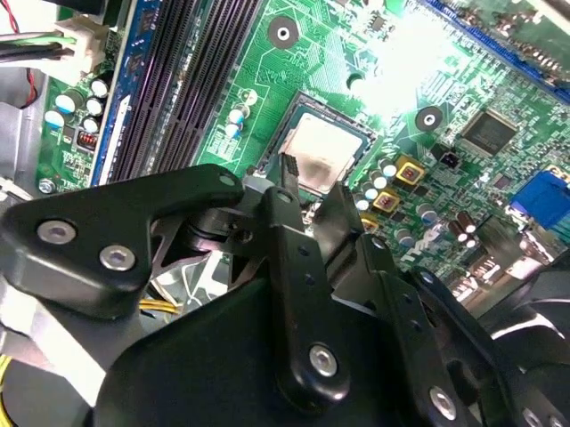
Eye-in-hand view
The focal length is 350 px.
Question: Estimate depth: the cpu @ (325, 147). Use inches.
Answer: 6.4in.

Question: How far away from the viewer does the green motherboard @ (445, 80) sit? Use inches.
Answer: 5.9in.

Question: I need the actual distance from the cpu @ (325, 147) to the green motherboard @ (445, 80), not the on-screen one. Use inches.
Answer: 2.3in.

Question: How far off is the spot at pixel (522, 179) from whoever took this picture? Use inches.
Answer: 7.0in.

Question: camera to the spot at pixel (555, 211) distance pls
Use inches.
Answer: 6.4in.

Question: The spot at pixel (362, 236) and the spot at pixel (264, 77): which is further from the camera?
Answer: The spot at pixel (264, 77).

